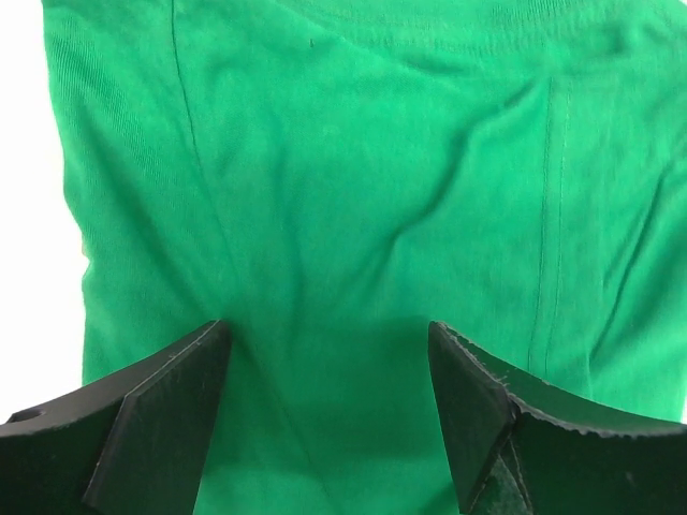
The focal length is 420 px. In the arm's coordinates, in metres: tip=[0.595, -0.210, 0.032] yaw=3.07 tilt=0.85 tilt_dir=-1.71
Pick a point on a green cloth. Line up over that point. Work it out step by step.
Green cloth: pixel (327, 176)
Going straight down, the gripper lands at: (326, 327)
Error right in the image ~ 0.000 m
Error up in the image ~ 0.054 m
Image right, in the arm's axes = (cos(yaw), sin(yaw)) = (cos(3.07), sin(3.07)) = (-0.997, 0.072)
Image up, in the arm's axes = (-sin(yaw), cos(yaw)) = (-0.072, -0.997)
Move = error right * image right + error up * image up = 0.000 * (-0.997, 0.072) + 0.054 * (-0.072, -0.997) = (-0.004, -0.054) m
Target = tip + move = (0.595, -0.210) + (-0.004, -0.054) = (0.591, -0.264) m
Length of the move = sqrt((-0.004)**2 + (-0.054)**2) = 0.054 m
Lined up before moving (within 0.02 m)? 0.054 >= 0.02, so no
